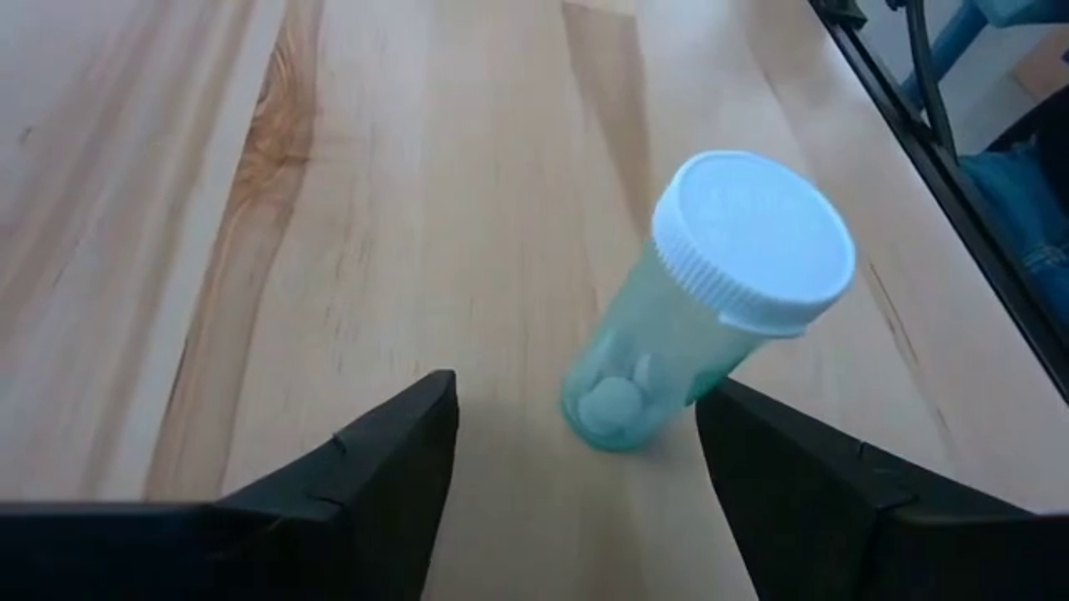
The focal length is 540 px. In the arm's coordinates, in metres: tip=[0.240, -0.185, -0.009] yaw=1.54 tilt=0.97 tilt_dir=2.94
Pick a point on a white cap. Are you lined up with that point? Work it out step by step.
White cap: at (752, 236)
Where the gripper would land if it went straight down: (588, 399)
Gap right in the image ≈ 0.008 m
Gap up in the image ≈ 0.002 m
Image right, in the arm's axes = (cos(yaw), sin(yaw)) = (cos(1.54), sin(1.54)) = (0.031, 1.000)
Image up, in the arm's axes = (-sin(yaw), cos(yaw)) = (-1.000, 0.031)
Move = gap right × image right + gap up × image up = 0.008 × (0.031, 1.000) + 0.002 × (-1.000, 0.031) = (-0.002, 0.008) m
Target = tip + move = (0.240, -0.185) + (-0.002, 0.008) = (0.238, -0.177) m
Distance to move = √((-0.002)² + 0.008²) = 0.008 m
Lined up (within 0.02 m)? 0.008 < 0.02, so yes
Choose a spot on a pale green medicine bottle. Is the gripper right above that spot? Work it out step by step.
Pale green medicine bottle: at (740, 274)
Where the gripper would land if it went straight down: (588, 399)
Gap right in the image ≈ 0.005 m
Gap up in the image ≈ -0.004 m
Image right, in the arm's axes = (cos(yaw), sin(yaw)) = (cos(1.54), sin(1.54)) = (0.031, 1.000)
Image up, in the arm's axes = (-sin(yaw), cos(yaw)) = (-1.000, 0.031)
Move = gap right × image right + gap up × image up = 0.005 × (0.031, 1.000) + (-0.004) × (-1.000, 0.031) = (0.004, 0.005) m
Target = tip + move = (0.240, -0.185) + (0.004, 0.005) = (0.244, -0.180) m
Distance to move = √(0.004² + 0.005²) = 0.006 m
Lined up (within 0.02 m)? 0.006 < 0.02, so yes
